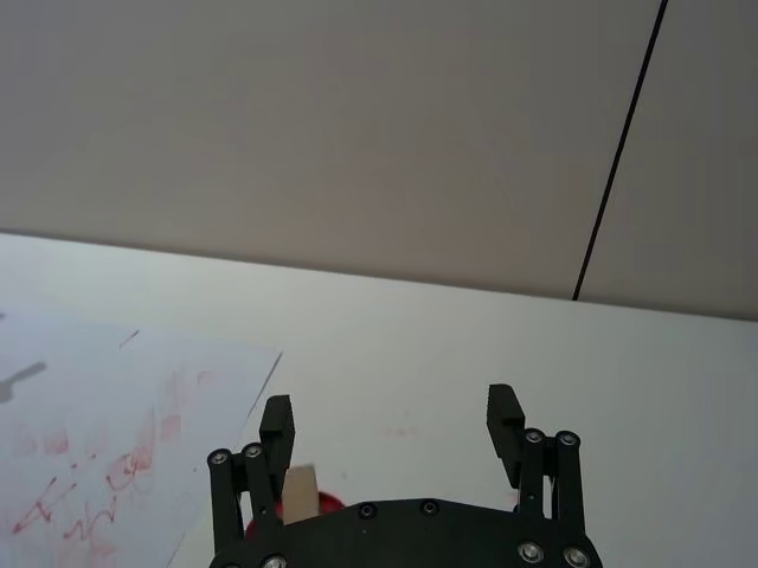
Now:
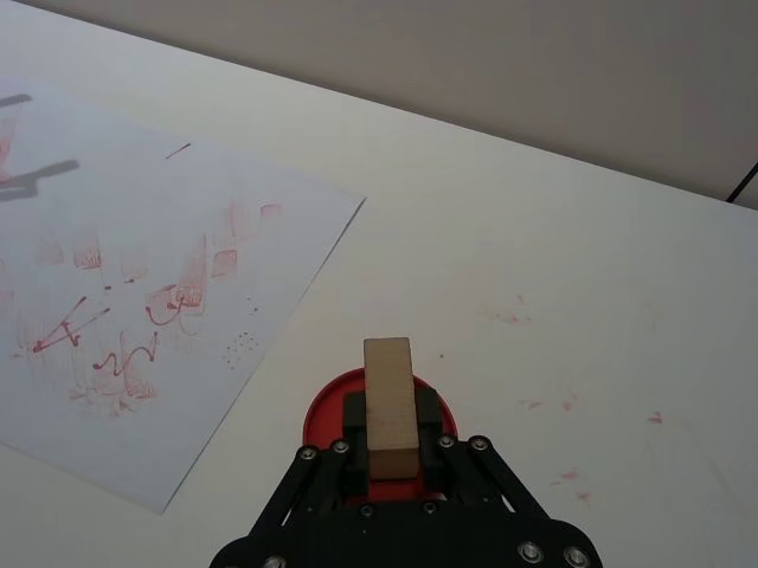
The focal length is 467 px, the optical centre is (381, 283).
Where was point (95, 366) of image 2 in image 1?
[65, 535]
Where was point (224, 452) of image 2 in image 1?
out of view
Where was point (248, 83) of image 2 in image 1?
[181, 274]
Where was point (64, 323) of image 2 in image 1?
[38, 504]
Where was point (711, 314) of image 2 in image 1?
[555, 397]
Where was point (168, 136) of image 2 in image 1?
[119, 329]
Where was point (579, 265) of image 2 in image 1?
[451, 377]
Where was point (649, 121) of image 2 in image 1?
[496, 251]
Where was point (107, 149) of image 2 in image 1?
[69, 349]
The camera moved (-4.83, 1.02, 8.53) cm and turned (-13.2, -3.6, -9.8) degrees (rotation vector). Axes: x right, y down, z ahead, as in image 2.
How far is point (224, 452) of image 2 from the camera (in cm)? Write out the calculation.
In image 1: out of view, so can't triangulate
Depth ≈ 20.4 cm
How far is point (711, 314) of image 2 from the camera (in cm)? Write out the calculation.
In image 1: (555, 397)
Lens distortion: small
Without the rotation = (555, 397) rotated by (13.2, 3.6, 9.8) degrees = (569, 319)
Shift in x = 569 − 711 = -142 px
Pixels from centre = 569 − 381 = 188 px
Depth = (focal length × move right − pixels from centre × move ahead) / shift = (467 × (-4.83) − 188 × 8.53) / (-142) = (-2255.61 − 1603.64) / (-142) = -3859.25 / (-142) = 27.2 cm
